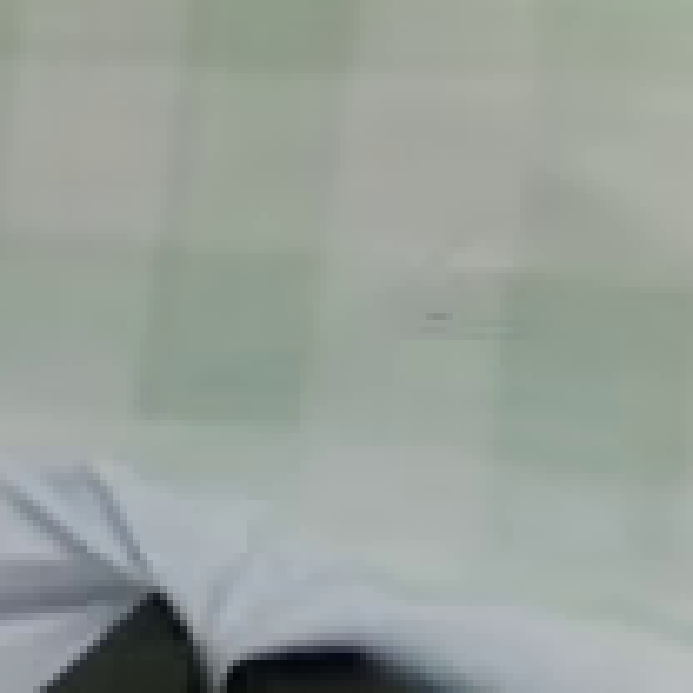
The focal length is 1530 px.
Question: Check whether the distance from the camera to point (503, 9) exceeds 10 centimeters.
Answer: Yes.

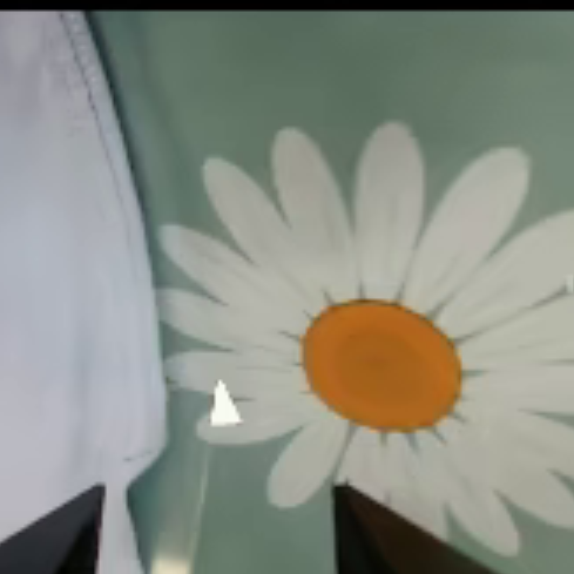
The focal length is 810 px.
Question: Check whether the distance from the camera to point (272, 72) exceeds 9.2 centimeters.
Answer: Yes.

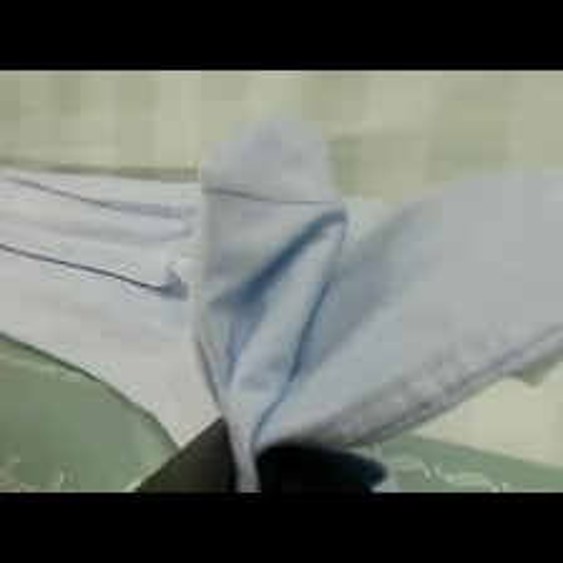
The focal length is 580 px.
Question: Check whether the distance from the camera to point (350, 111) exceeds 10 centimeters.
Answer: Yes.

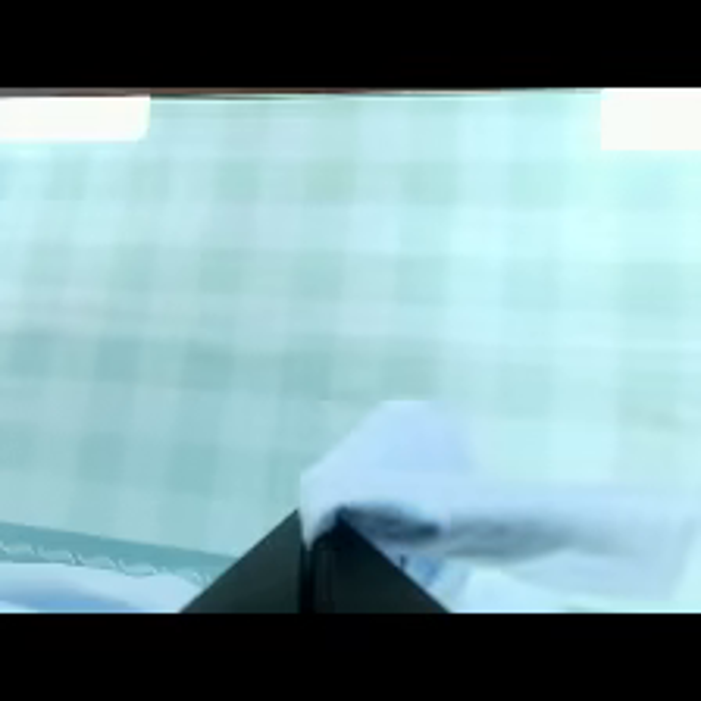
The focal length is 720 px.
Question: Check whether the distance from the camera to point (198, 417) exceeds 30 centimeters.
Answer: Yes.

